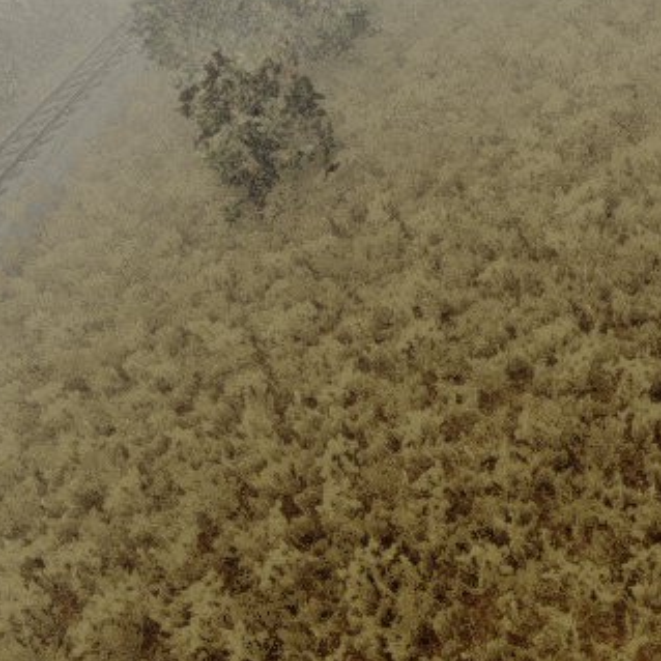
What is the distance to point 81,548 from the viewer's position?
8410 millimetres

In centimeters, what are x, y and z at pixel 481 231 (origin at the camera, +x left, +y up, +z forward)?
(-242, 154, 1028)

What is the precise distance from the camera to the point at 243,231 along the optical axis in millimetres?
13249

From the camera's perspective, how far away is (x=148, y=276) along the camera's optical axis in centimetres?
1330

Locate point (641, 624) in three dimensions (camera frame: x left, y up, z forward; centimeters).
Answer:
(-275, -260, 539)

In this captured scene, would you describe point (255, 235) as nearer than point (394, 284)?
No

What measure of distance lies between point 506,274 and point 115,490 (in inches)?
240

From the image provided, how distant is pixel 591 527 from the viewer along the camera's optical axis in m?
6.45

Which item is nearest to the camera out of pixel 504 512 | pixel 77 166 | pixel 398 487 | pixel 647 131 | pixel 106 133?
pixel 504 512

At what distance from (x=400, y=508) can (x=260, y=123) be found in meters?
8.40

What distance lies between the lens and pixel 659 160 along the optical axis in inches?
399

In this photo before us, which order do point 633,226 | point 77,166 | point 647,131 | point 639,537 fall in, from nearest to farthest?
point 639,537 < point 633,226 < point 647,131 < point 77,166

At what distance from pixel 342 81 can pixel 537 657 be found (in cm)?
1487

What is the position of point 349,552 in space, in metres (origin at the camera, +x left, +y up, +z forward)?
(-0.23, -2.40, 7.05)

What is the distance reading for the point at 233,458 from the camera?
9.36 meters

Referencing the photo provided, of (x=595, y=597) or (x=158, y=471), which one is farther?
(x=158, y=471)

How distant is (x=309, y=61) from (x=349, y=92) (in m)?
3.87

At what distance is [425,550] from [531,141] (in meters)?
8.13

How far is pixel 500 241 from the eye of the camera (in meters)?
10.5

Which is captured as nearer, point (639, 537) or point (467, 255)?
point (639, 537)

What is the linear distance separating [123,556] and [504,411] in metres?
5.18

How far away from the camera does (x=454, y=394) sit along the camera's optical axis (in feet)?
26.5

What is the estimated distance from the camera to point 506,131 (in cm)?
1249
